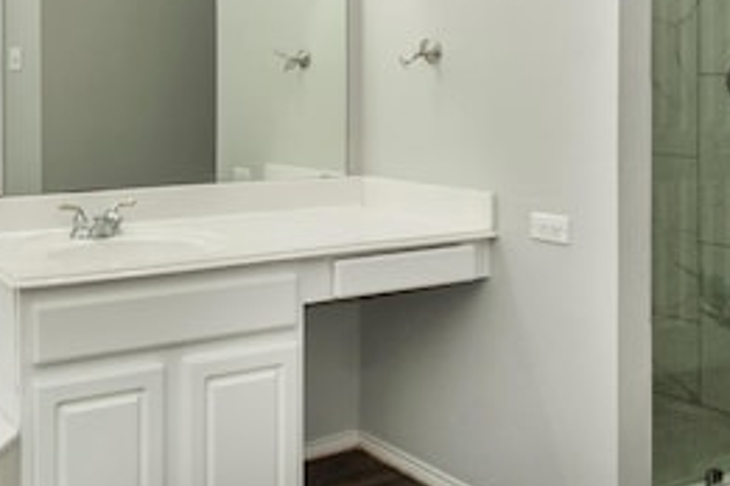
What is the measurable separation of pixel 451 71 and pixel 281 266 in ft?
2.85

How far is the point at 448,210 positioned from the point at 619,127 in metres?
0.63

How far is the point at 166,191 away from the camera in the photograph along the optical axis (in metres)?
2.86

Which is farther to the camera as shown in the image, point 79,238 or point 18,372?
point 79,238

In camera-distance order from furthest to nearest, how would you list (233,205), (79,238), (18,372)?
(233,205) → (79,238) → (18,372)

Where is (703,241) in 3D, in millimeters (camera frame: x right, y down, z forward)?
(905, -16, 2858)

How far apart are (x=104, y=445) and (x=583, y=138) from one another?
1.41m

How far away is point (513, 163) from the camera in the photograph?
2.75m

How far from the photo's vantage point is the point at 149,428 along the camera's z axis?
88.3 inches

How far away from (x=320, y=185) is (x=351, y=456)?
938 millimetres

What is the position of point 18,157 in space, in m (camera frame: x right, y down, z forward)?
(-0.96, -0.23, 2.53)

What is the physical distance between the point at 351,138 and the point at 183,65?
26.1 inches

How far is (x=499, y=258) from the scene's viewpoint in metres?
2.85

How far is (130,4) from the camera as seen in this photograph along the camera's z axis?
273 cm

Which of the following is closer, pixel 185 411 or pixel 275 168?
pixel 185 411

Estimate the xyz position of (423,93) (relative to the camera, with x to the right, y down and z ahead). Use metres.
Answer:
(0.17, -0.47, 3.01)

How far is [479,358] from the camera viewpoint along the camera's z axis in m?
2.95

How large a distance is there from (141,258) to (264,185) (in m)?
0.82

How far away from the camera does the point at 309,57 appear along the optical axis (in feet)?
10.2

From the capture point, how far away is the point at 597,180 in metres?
2.53

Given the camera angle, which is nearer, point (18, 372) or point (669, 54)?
point (18, 372)

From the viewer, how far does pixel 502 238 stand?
2.83 m

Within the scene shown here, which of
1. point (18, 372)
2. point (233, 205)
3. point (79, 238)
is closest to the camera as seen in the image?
point (18, 372)
